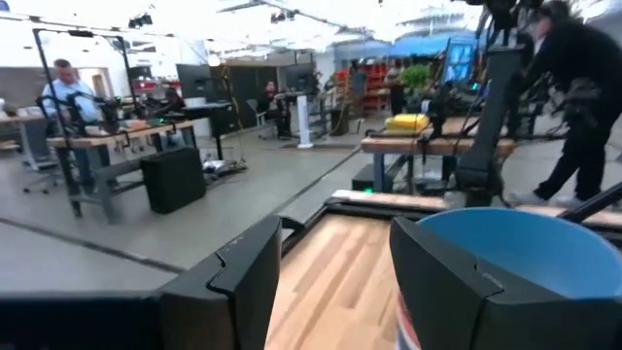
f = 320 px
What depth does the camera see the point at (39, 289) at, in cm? Roughly 214.1 cm.
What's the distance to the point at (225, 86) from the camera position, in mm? Around 4753 mm.
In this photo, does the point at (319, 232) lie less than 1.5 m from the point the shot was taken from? yes
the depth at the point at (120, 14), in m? Roughly 4.035 m from the viewpoint.
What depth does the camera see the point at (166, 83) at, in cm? About 454.4 cm from the camera.
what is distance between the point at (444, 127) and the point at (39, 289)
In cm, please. Somewhere around 287.1 cm.
